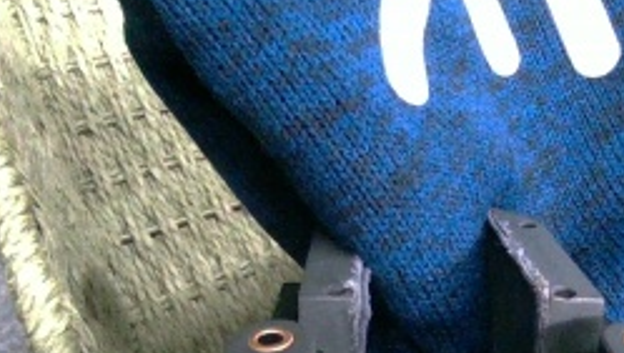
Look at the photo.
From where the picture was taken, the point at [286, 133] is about eight centimetres away.
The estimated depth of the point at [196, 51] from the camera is eight centimetres.
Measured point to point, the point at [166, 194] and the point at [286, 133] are fifteen centimetres apart.
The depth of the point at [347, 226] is nine centimetres.
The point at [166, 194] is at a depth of twenty-three centimetres.
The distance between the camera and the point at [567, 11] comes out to eleven centimetres.
